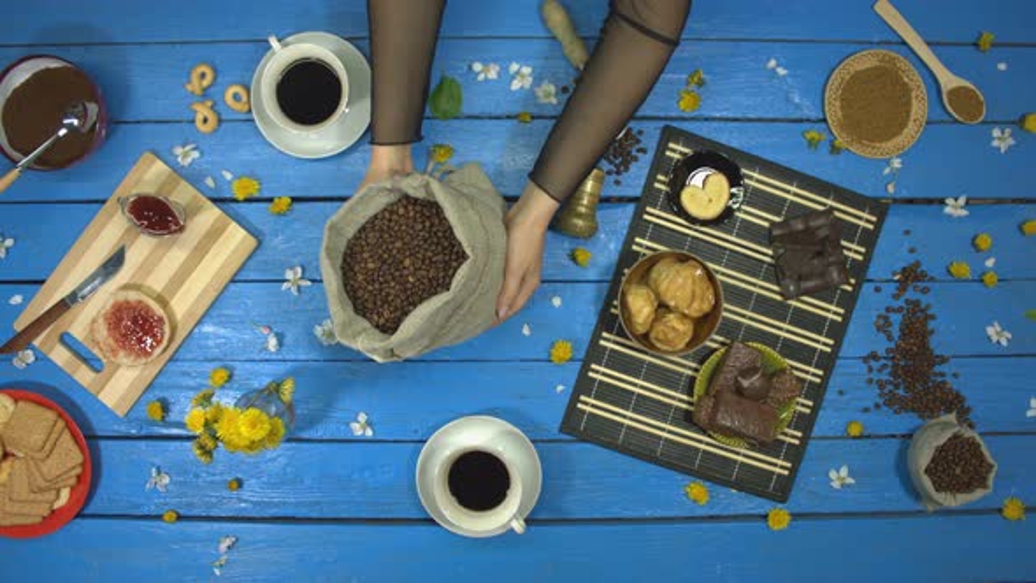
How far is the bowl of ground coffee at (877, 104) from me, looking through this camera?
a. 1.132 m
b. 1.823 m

a

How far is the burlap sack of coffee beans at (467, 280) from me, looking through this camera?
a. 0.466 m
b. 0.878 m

b

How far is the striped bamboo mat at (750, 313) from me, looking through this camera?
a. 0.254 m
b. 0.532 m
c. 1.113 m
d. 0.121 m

c

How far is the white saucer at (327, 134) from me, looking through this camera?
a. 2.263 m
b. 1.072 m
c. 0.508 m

b

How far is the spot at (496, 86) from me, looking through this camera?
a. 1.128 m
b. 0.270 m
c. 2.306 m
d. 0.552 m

a

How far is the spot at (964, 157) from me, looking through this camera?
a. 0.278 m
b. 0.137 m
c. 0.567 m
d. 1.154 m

d

